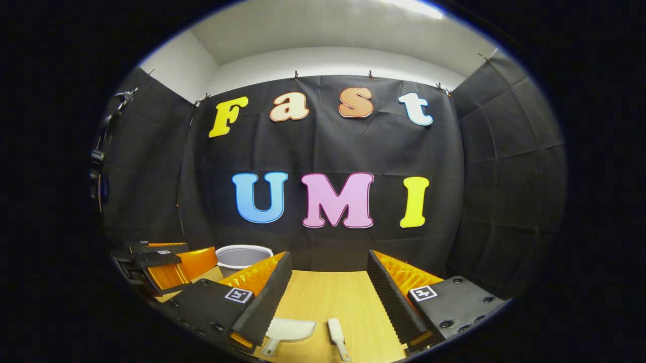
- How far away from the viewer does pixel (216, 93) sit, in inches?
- 29.7 inches.
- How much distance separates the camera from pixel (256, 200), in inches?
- 28.9 inches.
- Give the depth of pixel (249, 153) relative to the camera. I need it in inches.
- 29.0 inches.
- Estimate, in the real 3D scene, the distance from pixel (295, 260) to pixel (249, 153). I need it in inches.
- 26.1 inches.
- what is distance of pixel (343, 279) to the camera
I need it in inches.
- 25.8 inches.
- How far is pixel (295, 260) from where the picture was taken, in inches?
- 28.9 inches.
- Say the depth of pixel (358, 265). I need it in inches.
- 28.3 inches.
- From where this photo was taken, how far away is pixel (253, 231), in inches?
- 29.1 inches.
